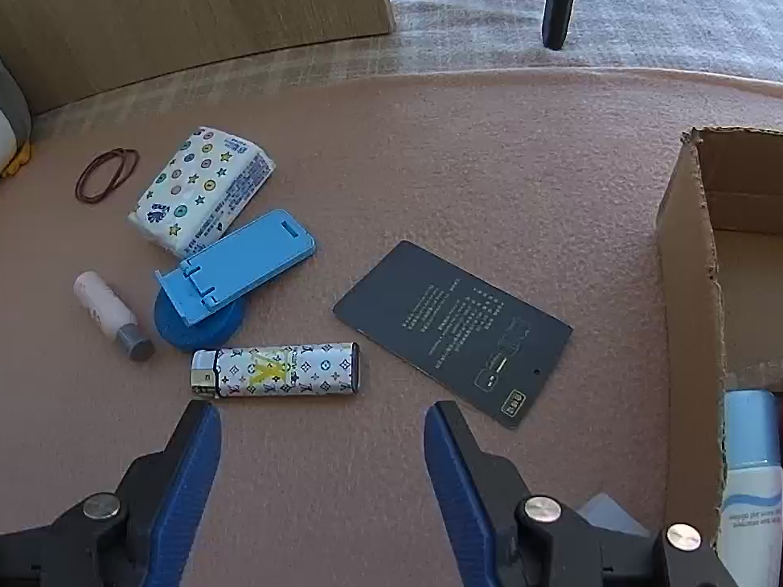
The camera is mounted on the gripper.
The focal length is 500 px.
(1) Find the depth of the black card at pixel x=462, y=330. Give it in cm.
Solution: 20.8cm
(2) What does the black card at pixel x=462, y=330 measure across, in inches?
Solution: 1.9in
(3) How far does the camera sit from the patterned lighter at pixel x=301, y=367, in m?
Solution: 0.215m
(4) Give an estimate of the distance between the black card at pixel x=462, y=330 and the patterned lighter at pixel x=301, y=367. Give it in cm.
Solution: 7.2cm
